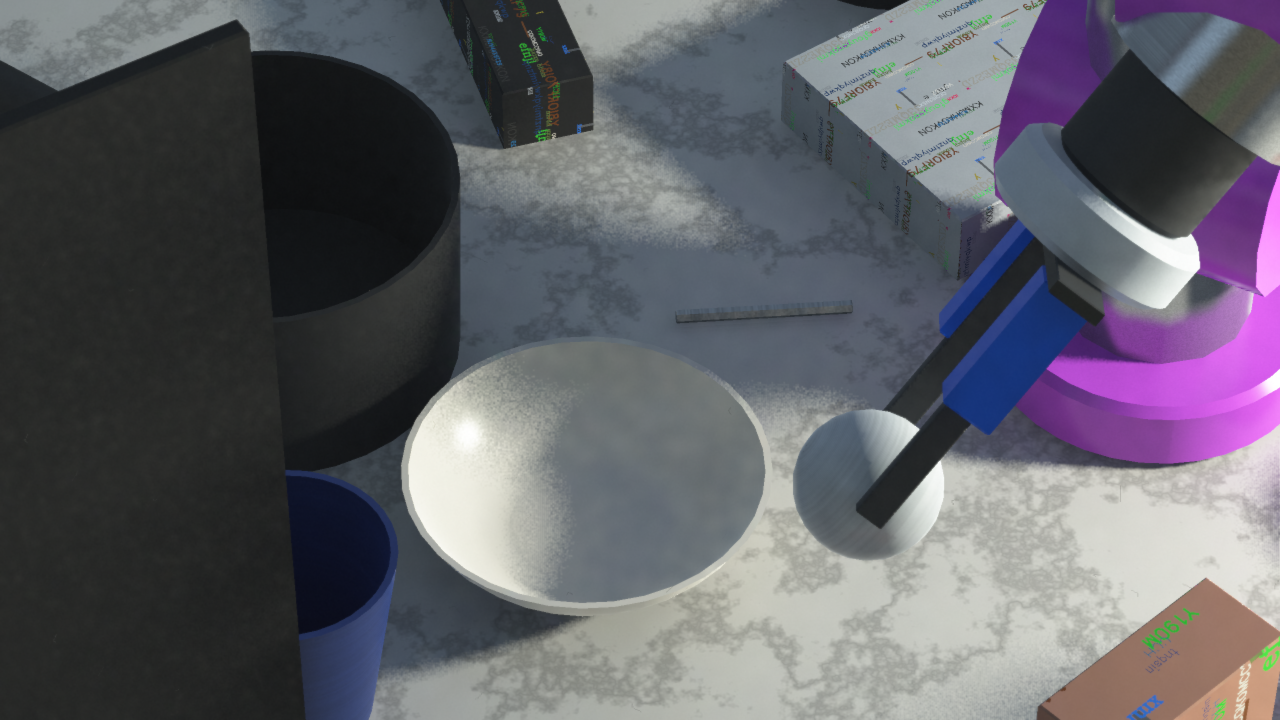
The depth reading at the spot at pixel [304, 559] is 1.77 m.
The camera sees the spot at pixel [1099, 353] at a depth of 1.87 m.
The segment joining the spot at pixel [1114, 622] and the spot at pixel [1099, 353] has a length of 0.13 m.
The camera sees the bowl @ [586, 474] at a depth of 1.86 m.
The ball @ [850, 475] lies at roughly 1.56 m from the camera.
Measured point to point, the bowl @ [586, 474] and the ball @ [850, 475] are 0.32 m apart.
